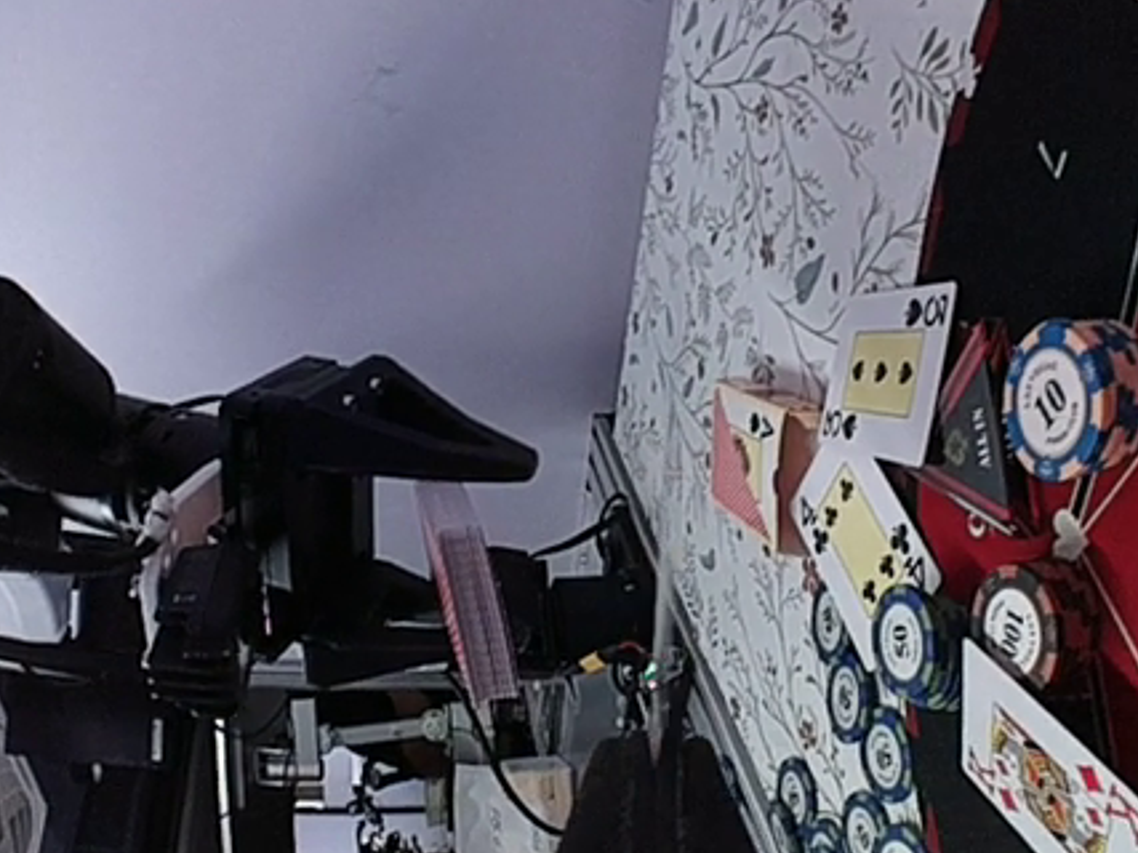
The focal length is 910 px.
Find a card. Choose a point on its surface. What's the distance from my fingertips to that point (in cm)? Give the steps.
Where the fingertips would meet: pixel (656, 771), depth ≈ 9.3 cm
Card: pixel (886, 377), depth ≈ 32.7 cm
Ahead = object depth - fingertip depth = 32.7 - 9.3 = 23.4 cm
Right of the fingertips ≈ 8.8 cm
Down from the fingertips ≈ -2.6 cm
Straight-line distance = √(ahead² + right² + down²) = √(23.4² + 8.8² + (-2.6)²) = 25.1 cm
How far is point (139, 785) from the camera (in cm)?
427.5
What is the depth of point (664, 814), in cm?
7.6
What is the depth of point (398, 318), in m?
0.742
